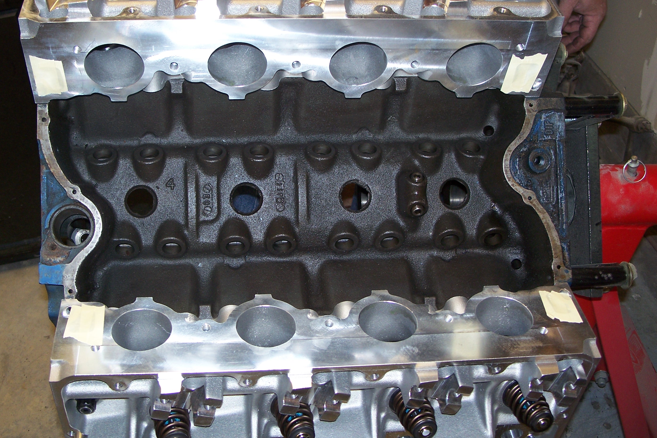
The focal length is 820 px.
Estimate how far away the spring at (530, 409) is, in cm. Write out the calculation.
Opposite edges: (504, 390), (552, 423)
Actual size ≈ 6.0 cm
Size in pixels = √((552 − 504)² + (423 − 390)²) = 58 px
Distance = focal length × actual size / size in pixels = 820 × 6.0 / 58 = 84.8 cm
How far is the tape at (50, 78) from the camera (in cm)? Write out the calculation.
Opposite edges: (32, 55), (41, 96)
Actual size ≈ 4.2 cm
Size in pixels = √((41 − 32)² + (96 − 55)²) = 42 px
Distance = focal length × actual size / size in pixels = 820 × 4.2 / 42 = 82.0 cm
